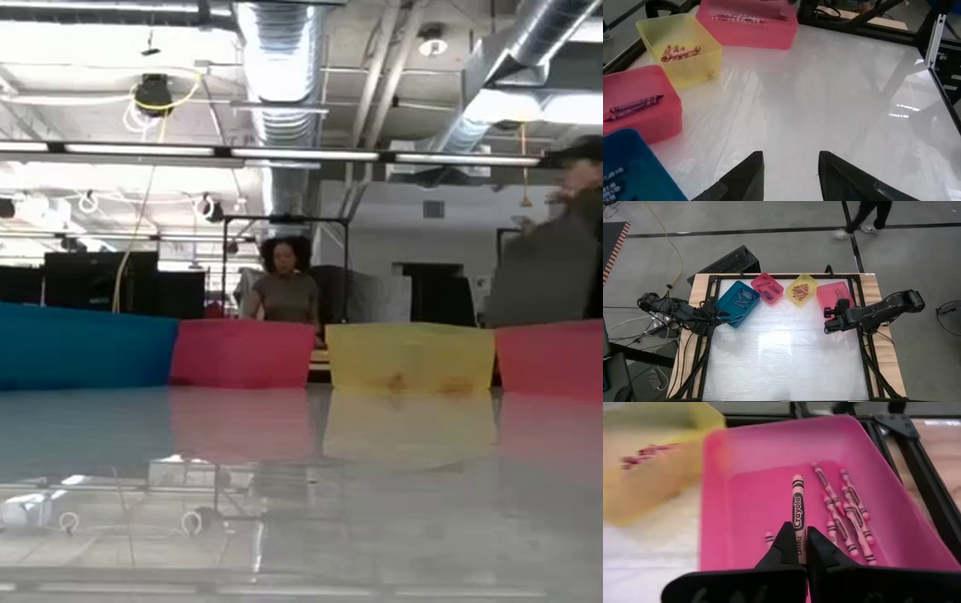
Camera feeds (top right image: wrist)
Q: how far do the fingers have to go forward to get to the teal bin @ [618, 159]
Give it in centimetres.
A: 19.0
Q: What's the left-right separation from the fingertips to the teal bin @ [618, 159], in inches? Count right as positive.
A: -8.9
